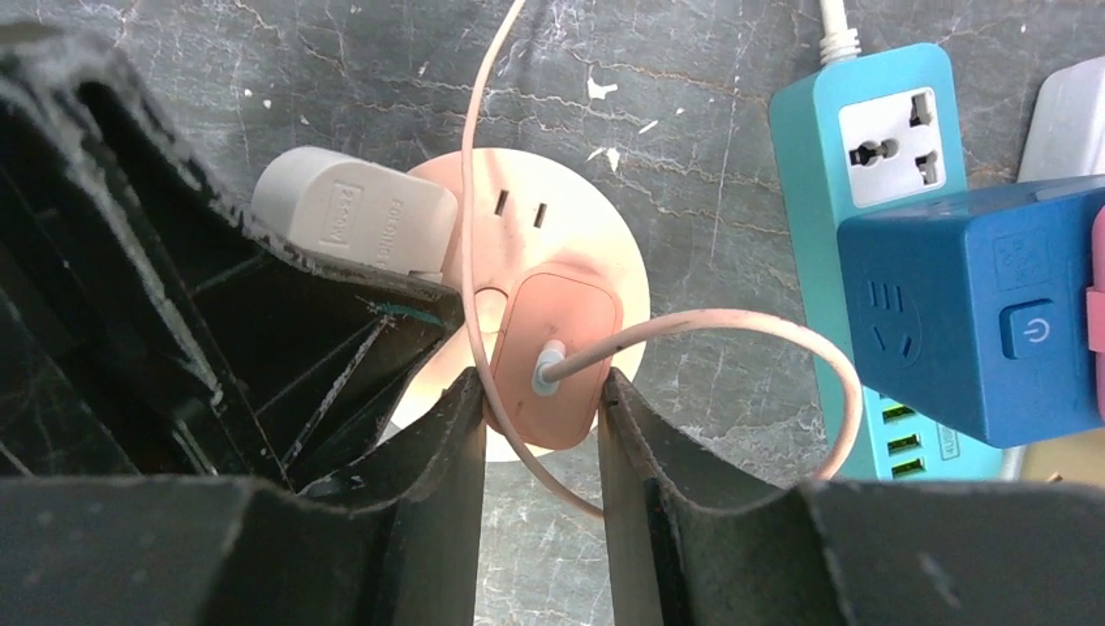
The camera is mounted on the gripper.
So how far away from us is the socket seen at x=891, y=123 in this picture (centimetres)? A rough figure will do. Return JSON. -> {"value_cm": 18}
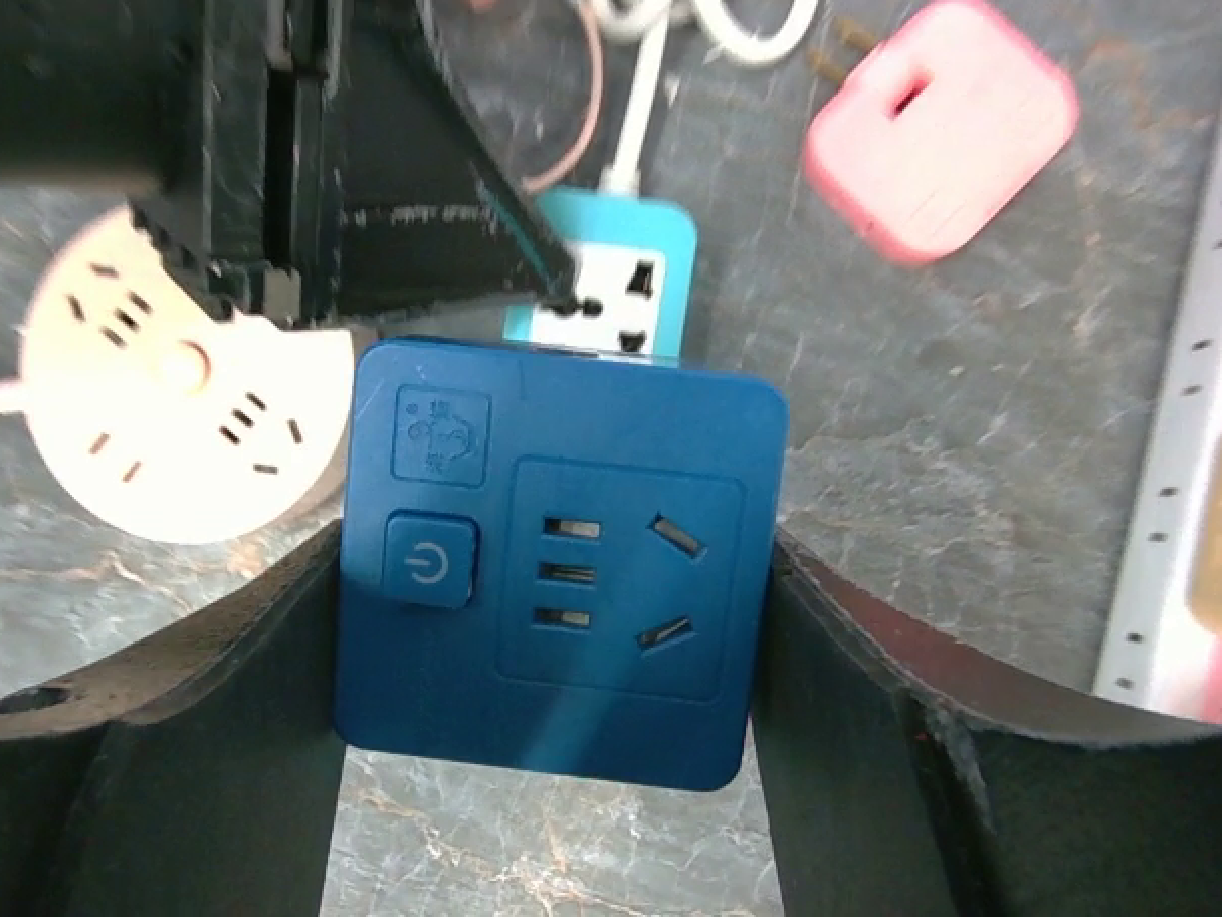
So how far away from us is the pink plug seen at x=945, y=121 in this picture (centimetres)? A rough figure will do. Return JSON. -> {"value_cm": 24}
